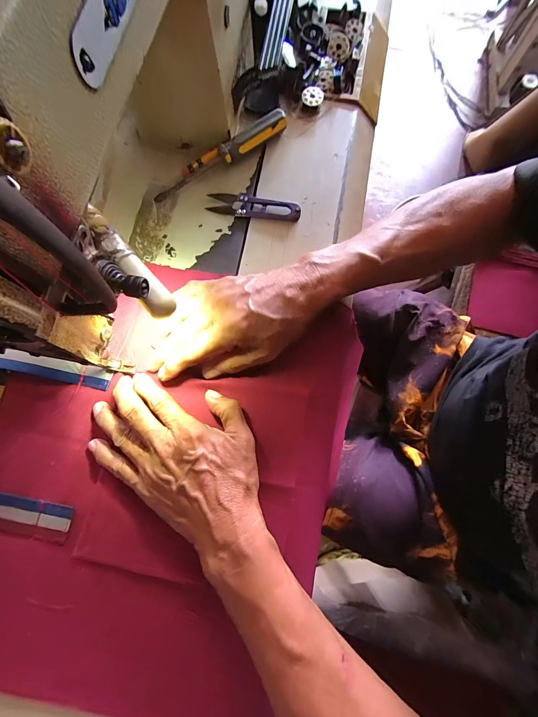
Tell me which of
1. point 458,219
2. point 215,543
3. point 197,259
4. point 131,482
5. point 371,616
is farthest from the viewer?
point 371,616

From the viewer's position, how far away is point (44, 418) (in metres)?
0.27

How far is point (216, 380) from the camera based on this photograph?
0.27 m

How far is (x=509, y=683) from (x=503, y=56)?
87.10 inches

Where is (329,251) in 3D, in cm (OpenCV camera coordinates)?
(5.4, -9.6, 26.6)

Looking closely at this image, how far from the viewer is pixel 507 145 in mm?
1204

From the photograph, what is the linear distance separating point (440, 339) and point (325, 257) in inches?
11.15

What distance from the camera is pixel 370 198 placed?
123.6cm

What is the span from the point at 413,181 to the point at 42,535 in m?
1.60

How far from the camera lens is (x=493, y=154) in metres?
1.25

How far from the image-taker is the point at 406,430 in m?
0.41

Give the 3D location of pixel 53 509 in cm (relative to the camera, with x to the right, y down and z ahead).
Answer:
(-18.7, 13.1, 25.2)

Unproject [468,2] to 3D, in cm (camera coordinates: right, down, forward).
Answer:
(102.3, -182.0, 153.4)

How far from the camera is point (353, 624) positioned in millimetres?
575

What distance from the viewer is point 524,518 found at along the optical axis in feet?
0.76

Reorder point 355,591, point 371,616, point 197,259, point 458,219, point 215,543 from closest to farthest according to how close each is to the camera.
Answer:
point 215,543 → point 458,219 → point 197,259 → point 371,616 → point 355,591

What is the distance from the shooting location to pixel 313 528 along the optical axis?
0.27 meters

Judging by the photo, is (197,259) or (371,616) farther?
(371,616)

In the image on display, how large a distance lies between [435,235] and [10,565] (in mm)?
459

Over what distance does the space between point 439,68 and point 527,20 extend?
30.9cm

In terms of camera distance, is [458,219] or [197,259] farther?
[197,259]

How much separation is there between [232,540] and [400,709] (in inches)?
5.94

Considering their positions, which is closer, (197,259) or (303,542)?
(303,542)
